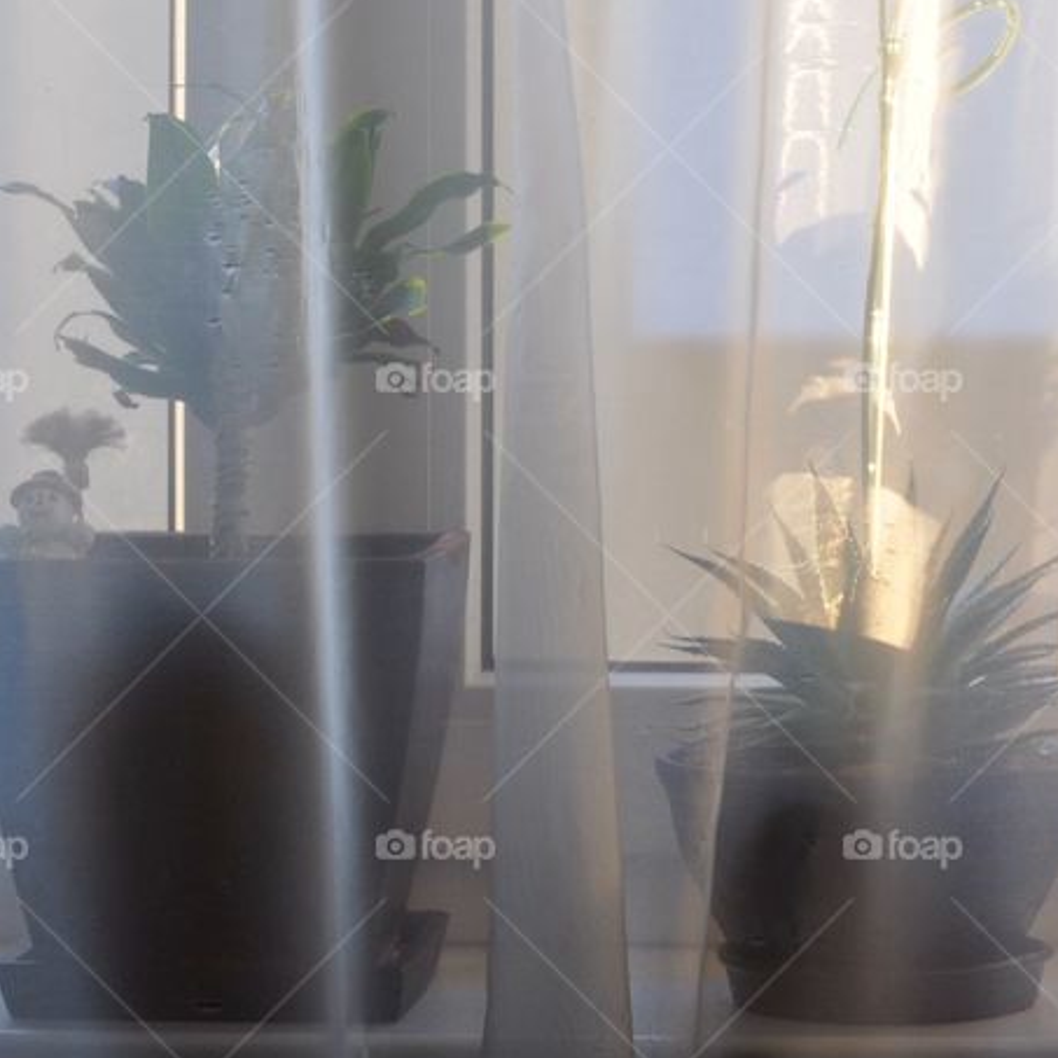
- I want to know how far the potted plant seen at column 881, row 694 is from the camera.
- That's 1.160 metres.
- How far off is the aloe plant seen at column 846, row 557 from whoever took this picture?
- I'd estimate 1.162 metres.
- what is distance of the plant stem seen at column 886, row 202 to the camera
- It's 1.165 metres away.
